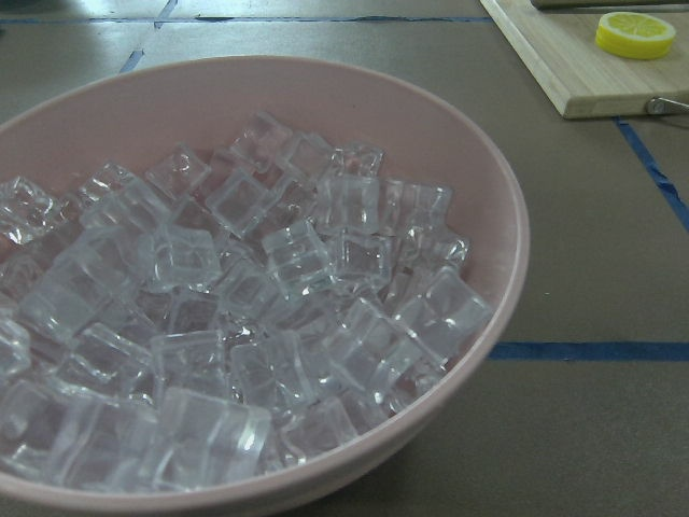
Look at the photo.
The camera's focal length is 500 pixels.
Query: Quick one: depth of pixel (318,422) in centimeters?
Result: 14.4
Query: Is the distance from the camera to pixel (578,99) smaller than the distance from the camera to pixel (353,70)?
Result: no
Query: Which is farther away in this picture, pixel (632,91) or pixel (279,148)?
Result: pixel (632,91)
Query: Distance of pixel (665,208) from camera < 20 cm?
Result: no
Query: So how far away from us is pixel (269,273) in this picture in centimeters?
Result: 19.6
